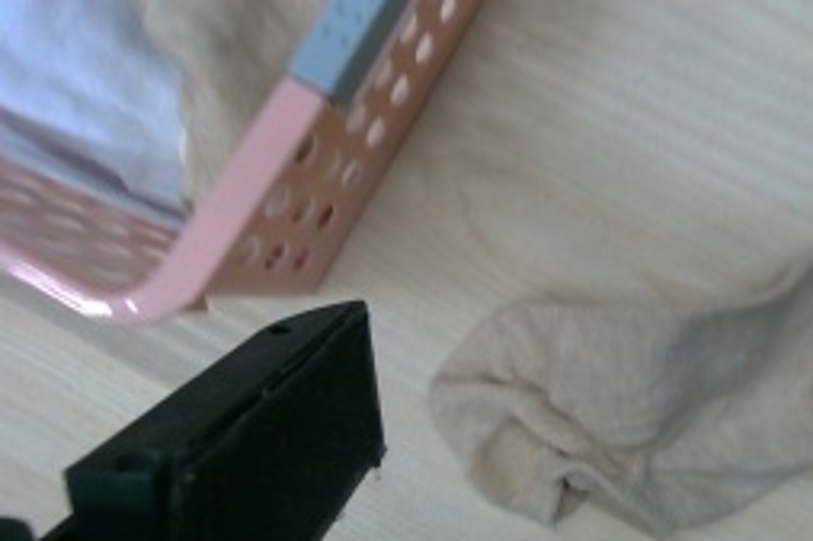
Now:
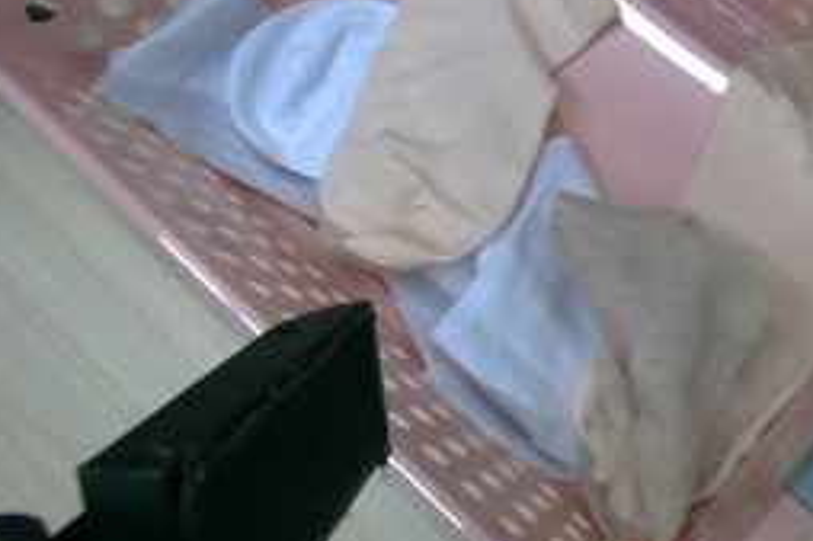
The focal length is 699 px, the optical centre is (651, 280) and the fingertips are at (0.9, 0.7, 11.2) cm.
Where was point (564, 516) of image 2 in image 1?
[153, 245]
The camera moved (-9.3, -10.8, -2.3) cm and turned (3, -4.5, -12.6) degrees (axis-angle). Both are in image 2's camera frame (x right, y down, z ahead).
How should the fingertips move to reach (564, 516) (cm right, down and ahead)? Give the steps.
Same point in image 1: (153, 245)
Lens distortion: small
Without the rotation = (153, 245) rotated by (-3, 4.5, 12.6) degrees = (248, 186)
Disparity in y = 186 - 516 = -330 px
Pixels from centre = 186 - 280 = -94 px
Depth = (focal length × move down - pixels from centre × move ahead) / disparity = (699 × (-10.8) - (-94) × (-2.3)) / (-330) = (-7549.2 - 216.2) / (-330) = -7765.4 / (-330) = 23.5 cm
Right of the camera = (x - centre x) × depth / focal length = (564 - 651) × 23.5 / 699 = -2.9 cm
Down from the camera = (y - centre y) × depth / focal length = (516 - 280) × 23.5 / 699 = 7.9 cm
From the fingertips = (right, down, depth) - fingertips = (-2.9, 7.9, 23.5) - (0.9, 0.7, 11.2) = (-3.8, 7.2, 12.3) cm
Would the fingertips close on that exact spot? no
